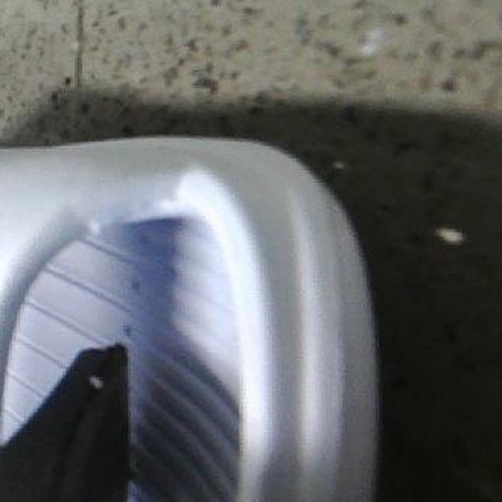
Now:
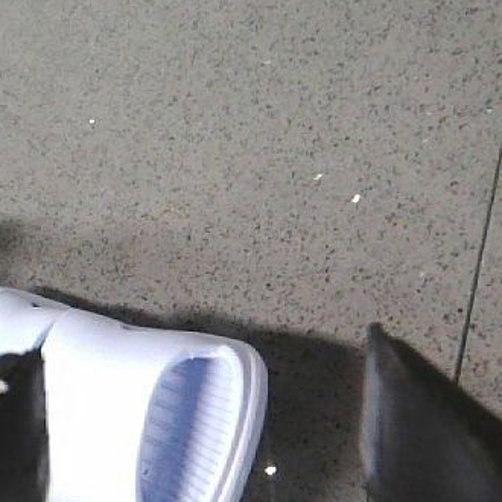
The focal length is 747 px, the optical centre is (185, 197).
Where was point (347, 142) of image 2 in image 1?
out of view
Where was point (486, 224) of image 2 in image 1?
out of view
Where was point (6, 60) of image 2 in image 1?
out of view
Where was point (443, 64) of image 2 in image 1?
out of view
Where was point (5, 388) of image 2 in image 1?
on the gripper
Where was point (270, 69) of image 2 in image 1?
out of view
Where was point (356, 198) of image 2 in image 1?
out of view
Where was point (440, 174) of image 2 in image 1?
out of view
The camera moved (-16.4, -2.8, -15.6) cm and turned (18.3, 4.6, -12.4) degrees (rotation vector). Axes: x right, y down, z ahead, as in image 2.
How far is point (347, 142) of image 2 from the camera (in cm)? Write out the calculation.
Match in image 1: out of view, so can't triangulate
Depth: about 40.6 cm
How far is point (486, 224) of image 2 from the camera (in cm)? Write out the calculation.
Match in image 1: out of view, so can't triangulate
Depth: about 34.1 cm
